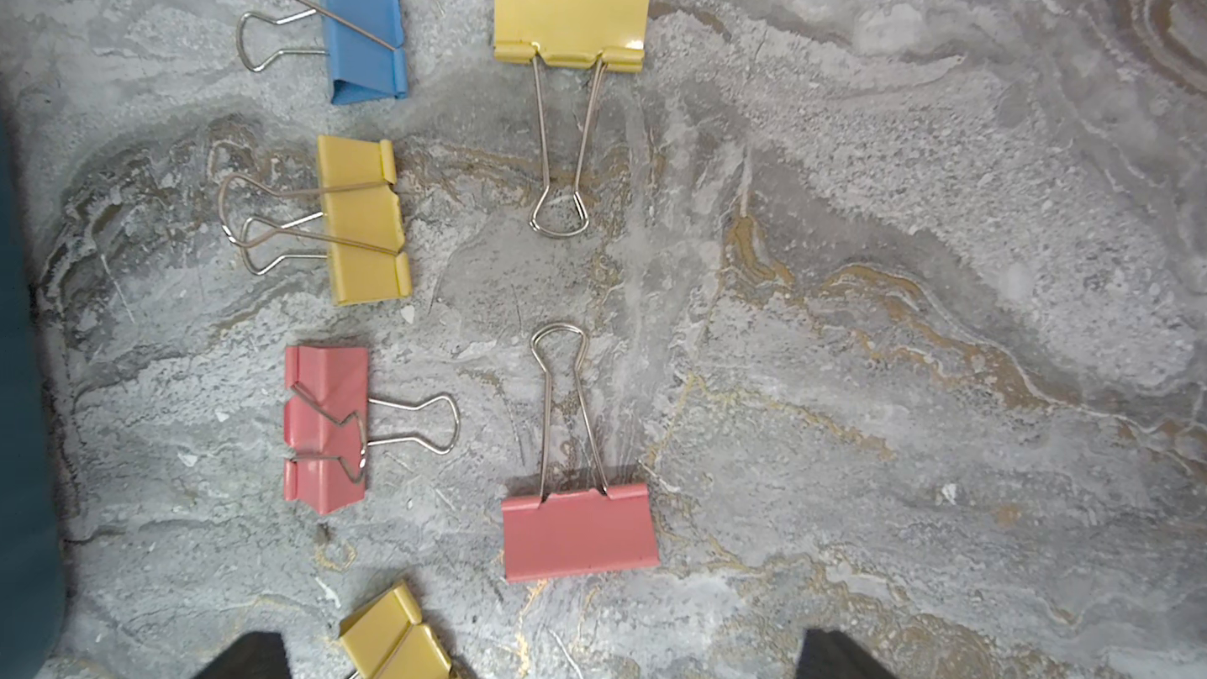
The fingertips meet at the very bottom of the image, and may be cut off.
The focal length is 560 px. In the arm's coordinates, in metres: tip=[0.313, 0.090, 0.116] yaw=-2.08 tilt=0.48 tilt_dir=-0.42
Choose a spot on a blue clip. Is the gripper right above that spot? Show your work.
Blue clip: at (364, 67)
Where the gripper would land: (563, 502)
Error right in the picture ≈ -0.068 m
Error up in the picture ≈ 0.137 m
Picture right, in the arm's axes = (cos(yaw), sin(yaw)) = (cos(-2.08), sin(-2.08)) = (-0.487, -0.873)
Picture up, in the arm's axes = (-sin(yaw), cos(yaw)) = (0.873, -0.487)
Move = error right × picture right + error up × picture up = -0.068 × (-0.487, -0.873) + 0.137 × (0.873, -0.487) = (0.153, -0.007) m
Target = tip + move = (0.313, 0.090) + (0.153, -0.007) = (0.466, 0.083) m
Distance to move = √(0.153² + (-0.007)²) = 0.153 m
Lined up (within 0.02 m)? 0.153 ≥ 0.02, so no
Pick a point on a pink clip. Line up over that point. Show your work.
Pink clip: at (577, 533)
Where the gripper would land: (563, 502)
Error right in the picture ≈ 0.004 m
Error up in the picture ≈ -0.008 m
Picture right, in the arm's axes = (cos(yaw), sin(yaw)) = (cos(-2.08), sin(-2.08)) = (-0.487, -0.873)
Picture up, in the arm's axes = (-sin(yaw), cos(yaw)) = (0.873, -0.487)
Move = error right × picture right + error up × picture up = 0.004 × (-0.487, -0.873) + (-0.008) × (0.873, -0.487) = (-0.009, 0.000) m
Target = tip + move = (0.313, 0.090) + (-0.009, 0.000) = (0.304, 0.090) m
Distance to move = √((-0.009)² + 0.000²) = 0.009 m
Lined up to begin with (within 0.02 m)? 0.009 < 0.02, so yes
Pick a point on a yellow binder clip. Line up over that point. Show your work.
Yellow binder clip: at (364, 235)
Where the gripper would land: (563, 502)
Error right in the picture ≈ -0.067 m
Error up in the picture ≈ 0.085 m
Picture right, in the arm's axes = (cos(yaw), sin(yaw)) = (cos(-2.08), sin(-2.08)) = (-0.487, -0.873)
Picture up, in the arm's axes = (-sin(yaw), cos(yaw)) = (0.873, -0.487)
Move = error right × picture right + error up × picture up = -0.067 × (-0.487, -0.873) + 0.085 × (0.873, -0.487) = (0.107, 0.017) m
Target = tip + move = (0.313, 0.090) + (0.107, 0.017) = (0.420, 0.107) m
Distance to move = √(0.107² + 0.017²) = 0.108 m
Lined up to begin with (within 0.02 m)? 0.108 ≥ 0.02, so no
